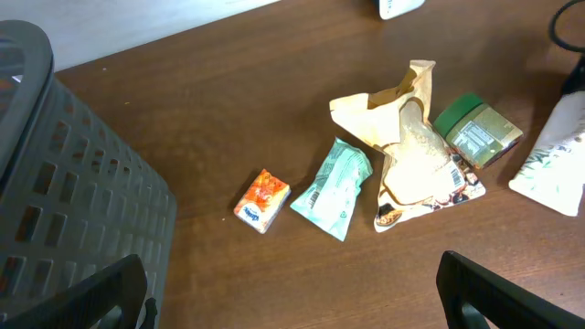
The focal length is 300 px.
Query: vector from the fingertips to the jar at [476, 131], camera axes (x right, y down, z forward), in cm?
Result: (22.4, -7.5, 26.4)
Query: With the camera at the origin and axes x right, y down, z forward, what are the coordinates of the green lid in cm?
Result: (22.2, -8.0, 37.4)
